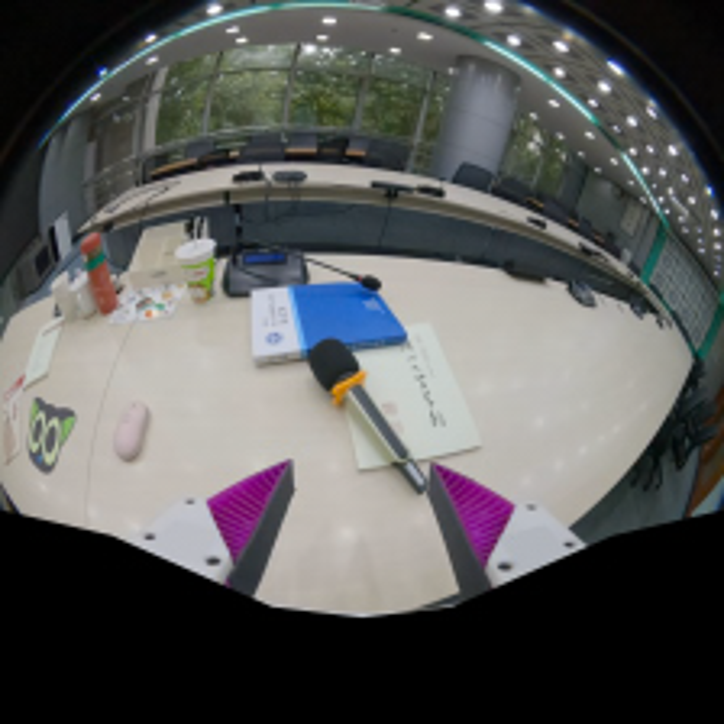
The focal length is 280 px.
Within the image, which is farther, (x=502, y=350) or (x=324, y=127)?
(x=324, y=127)

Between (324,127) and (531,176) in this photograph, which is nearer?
(324,127)

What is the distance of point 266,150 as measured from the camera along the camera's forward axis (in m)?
1.828

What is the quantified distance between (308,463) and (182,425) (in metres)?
0.211

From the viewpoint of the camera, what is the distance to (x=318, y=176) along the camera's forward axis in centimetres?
151.8

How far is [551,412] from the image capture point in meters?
0.510

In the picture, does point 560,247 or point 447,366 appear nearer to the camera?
point 447,366

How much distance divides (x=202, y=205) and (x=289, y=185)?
1.811 feet

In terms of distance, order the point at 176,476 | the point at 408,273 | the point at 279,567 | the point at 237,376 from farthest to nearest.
1. the point at 408,273
2. the point at 237,376
3. the point at 176,476
4. the point at 279,567

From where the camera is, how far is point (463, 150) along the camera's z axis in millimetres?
2809

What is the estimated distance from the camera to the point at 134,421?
12.70 inches

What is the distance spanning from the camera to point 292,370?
48.1 centimetres

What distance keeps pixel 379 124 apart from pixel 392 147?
2466 mm

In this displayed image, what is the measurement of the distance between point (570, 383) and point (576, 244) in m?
2.589

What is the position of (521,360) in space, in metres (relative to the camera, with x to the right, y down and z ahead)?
(0.386, -0.002, 0.608)

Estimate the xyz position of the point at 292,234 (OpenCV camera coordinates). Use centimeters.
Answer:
(-63.0, -114.3, 231.9)

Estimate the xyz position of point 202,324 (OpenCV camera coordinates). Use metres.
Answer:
(-0.334, -0.076, 0.518)

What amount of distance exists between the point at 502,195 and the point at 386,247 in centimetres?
203.4

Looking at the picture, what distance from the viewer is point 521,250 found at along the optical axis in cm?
257.6

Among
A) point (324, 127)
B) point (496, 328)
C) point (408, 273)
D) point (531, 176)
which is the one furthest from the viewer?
point (531, 176)

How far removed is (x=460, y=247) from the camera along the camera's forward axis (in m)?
2.524

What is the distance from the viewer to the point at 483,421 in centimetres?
47.0

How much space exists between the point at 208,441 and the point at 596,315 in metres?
1.487
